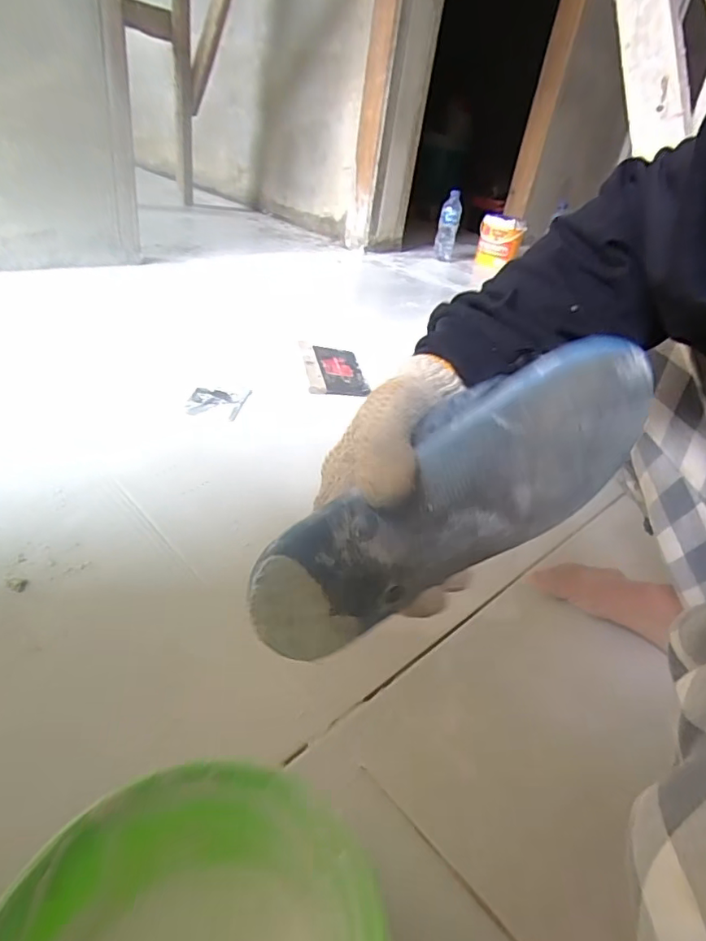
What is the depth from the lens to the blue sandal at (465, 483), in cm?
29.2
